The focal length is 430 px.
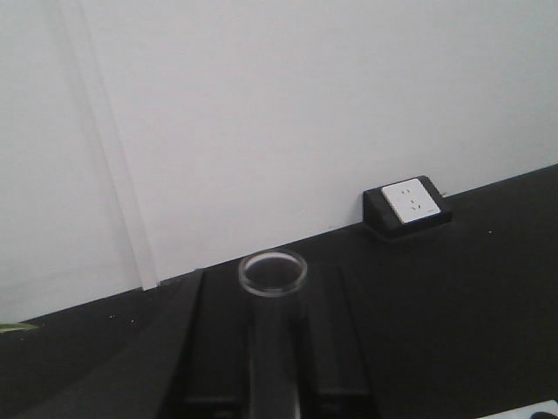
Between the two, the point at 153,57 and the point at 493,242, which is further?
the point at 493,242

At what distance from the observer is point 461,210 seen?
879 mm

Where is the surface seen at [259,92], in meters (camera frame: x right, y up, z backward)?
(-0.019, 0.164, -0.705)

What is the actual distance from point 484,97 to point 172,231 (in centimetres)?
67.2

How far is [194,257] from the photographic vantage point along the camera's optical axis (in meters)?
0.771

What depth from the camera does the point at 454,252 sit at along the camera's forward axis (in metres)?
0.754

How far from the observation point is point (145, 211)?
27.84 inches

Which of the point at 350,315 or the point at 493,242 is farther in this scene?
the point at 493,242

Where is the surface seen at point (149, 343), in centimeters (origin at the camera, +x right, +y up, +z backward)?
(-2.4, -3.0, -8.6)

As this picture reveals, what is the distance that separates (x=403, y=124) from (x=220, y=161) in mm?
366

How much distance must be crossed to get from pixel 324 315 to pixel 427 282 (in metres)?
0.644

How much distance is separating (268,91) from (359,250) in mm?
330

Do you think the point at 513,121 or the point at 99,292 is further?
the point at 513,121

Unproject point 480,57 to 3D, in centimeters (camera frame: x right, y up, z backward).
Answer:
(40.7, 26.3, -84.3)

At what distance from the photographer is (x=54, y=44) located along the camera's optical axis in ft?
1.896

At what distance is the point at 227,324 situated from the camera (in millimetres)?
100

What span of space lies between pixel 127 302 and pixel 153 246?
0.099 meters

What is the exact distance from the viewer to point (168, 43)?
62.9cm

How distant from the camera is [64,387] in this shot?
22.96 inches

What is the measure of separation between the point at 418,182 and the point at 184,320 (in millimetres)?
830

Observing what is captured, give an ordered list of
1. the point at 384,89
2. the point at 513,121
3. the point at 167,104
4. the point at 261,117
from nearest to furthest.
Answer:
the point at 167,104 → the point at 261,117 → the point at 384,89 → the point at 513,121

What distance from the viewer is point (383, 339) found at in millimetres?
91

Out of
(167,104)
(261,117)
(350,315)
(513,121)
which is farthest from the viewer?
(513,121)
